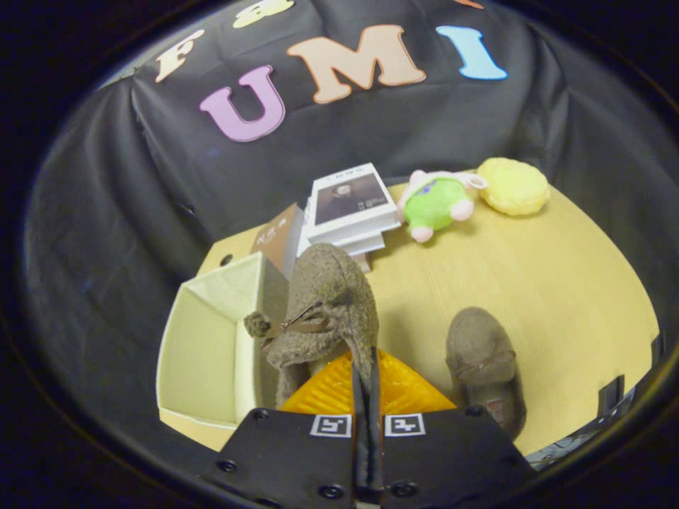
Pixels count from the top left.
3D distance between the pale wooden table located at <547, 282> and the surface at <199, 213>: 47.4 in.
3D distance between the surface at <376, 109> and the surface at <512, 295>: 27.6 in.
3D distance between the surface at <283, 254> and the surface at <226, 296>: 5.8 in.
